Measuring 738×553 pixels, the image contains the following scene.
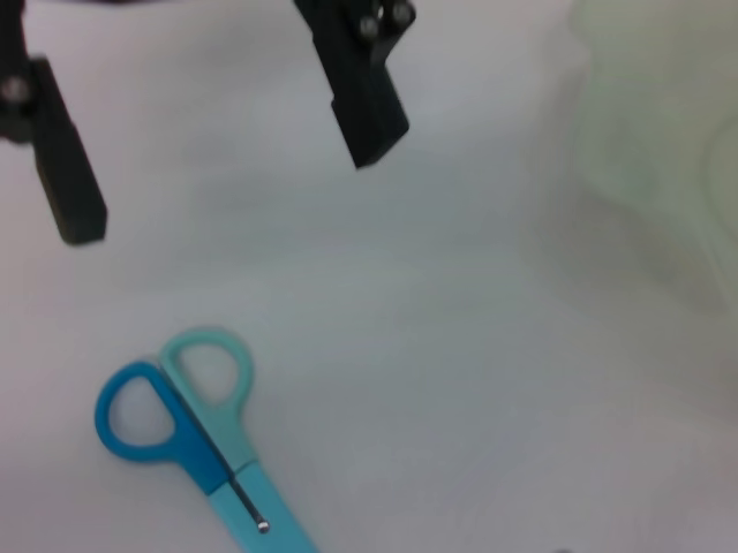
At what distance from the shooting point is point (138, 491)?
0.225m

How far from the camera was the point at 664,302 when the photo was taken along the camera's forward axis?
9.98 inches

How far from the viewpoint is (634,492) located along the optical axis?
0.221 meters

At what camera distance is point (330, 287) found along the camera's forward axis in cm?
26.1

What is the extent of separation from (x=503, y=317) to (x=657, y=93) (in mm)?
116

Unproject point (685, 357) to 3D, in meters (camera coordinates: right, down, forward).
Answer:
(0.106, 0.028, 0.243)

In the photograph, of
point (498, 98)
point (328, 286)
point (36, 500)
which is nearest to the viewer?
point (36, 500)

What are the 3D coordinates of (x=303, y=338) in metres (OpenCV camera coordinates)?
(-0.026, 0.022, 0.250)

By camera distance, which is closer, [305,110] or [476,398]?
[476,398]

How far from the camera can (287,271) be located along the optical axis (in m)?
0.265

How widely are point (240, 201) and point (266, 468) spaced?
109 mm

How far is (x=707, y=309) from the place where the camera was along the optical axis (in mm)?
252

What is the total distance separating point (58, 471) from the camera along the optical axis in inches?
9.03

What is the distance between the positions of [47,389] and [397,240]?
0.135 metres

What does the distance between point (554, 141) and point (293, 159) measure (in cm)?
10.9

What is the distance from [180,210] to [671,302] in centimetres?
19.0

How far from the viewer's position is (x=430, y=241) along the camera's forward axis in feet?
0.884

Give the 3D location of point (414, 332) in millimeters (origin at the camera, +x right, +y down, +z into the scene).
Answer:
(14, 20, 250)

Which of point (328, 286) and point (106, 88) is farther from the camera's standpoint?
point (106, 88)

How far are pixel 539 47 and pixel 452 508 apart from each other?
21.0 centimetres

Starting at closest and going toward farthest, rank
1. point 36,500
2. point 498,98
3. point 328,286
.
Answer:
1. point 36,500
2. point 328,286
3. point 498,98

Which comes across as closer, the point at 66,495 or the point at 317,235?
the point at 66,495

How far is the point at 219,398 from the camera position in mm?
239
